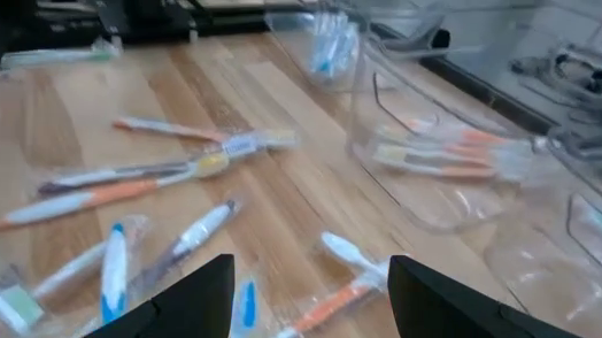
Is the blue-tipped toothbrush at pixel column 117, row 256 right of the gripper or left of it? Return JSON. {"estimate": "left"}
if the hand moves 22 cm straight ahead, does it still fall short of the blue-tipped toothbrush at pixel column 117, row 256
Return JSON. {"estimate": false}
